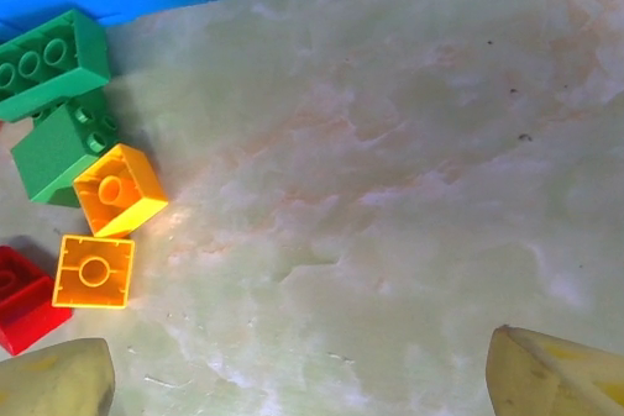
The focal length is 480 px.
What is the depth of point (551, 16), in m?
0.188
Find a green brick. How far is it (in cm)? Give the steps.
Location: (54, 63)
Edge pixels: (27, 32), (55, 103)
Apparent span = √((55 − 27)² + (103 − 32)²) = 76 px
Real span ≈ 3.6 cm
Depth = focal length × real span / apparent span = 480 × 3.6 / 76 = 22.7 cm
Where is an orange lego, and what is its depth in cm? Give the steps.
Location: (120, 191)
Edge pixels: (85, 215), (152, 168)
Apparent span = √((152 − 85)² + (215 − 168)²) = 82 px
Real span ≈ 3.7 cm
Depth = focal length × real span / apparent span = 480 × 3.7 / 82 = 21.7 cm
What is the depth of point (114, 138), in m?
0.246
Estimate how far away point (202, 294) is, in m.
0.220
